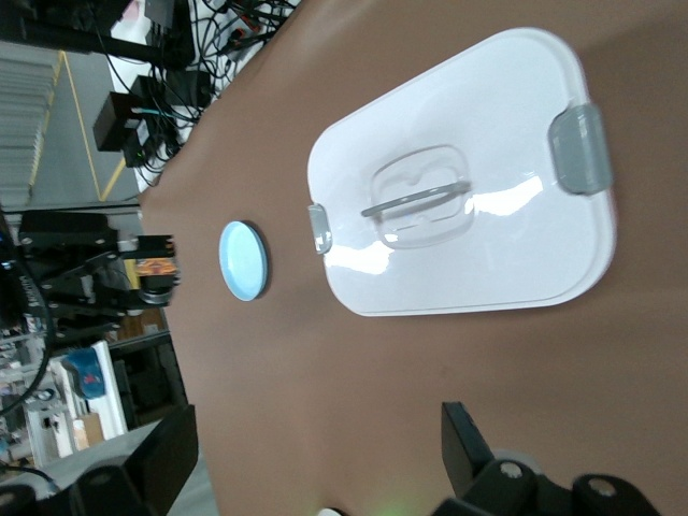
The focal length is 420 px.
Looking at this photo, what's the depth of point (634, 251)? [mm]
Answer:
Roughly 431 millimetres from the viewpoint.
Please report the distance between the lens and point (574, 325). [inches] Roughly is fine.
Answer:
The depth is 19 inches.
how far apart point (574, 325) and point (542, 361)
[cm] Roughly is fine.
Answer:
Approximately 6 centimetres.
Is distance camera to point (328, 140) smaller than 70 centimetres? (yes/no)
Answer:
yes
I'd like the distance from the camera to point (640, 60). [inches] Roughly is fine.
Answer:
Depth: 16 inches.
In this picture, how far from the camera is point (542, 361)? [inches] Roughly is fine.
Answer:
20 inches.
